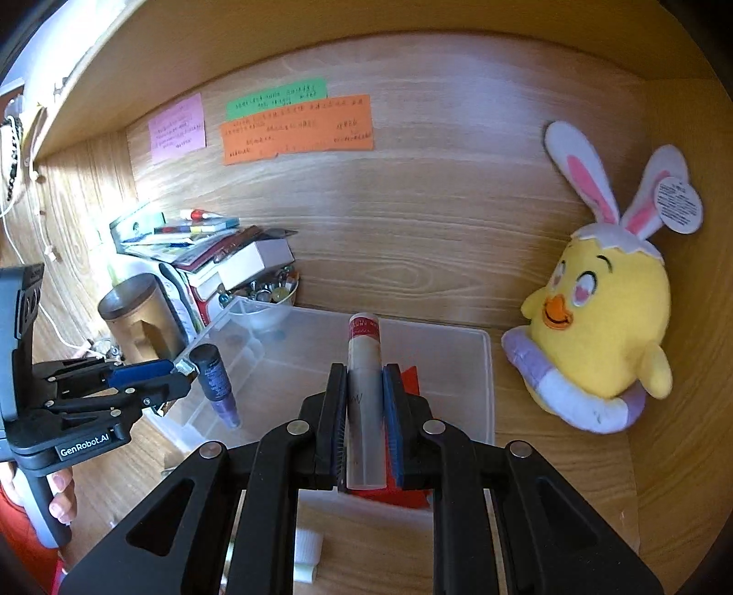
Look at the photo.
How far is point 285,457 from where the picture was taken?
0.065 m.
the camera and point 325,305 more than 0.5 m apart?
No.
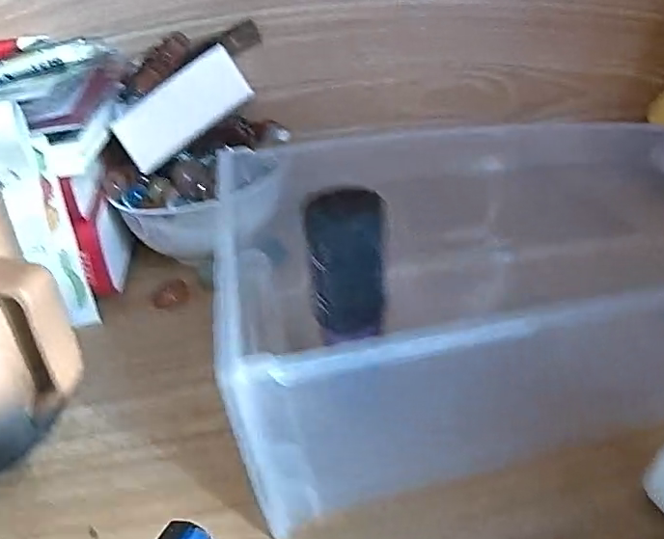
How far is point 171,8 from where the picture was taken?
0.338 m.
the camera and point 267,245 more than 0.58 m apart?
No.
